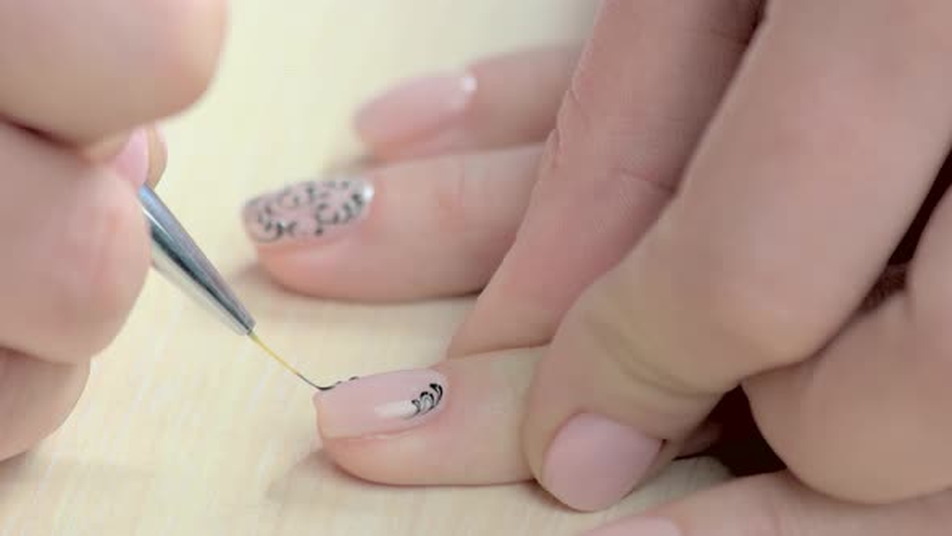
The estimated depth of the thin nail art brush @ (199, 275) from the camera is 20 centimeters.
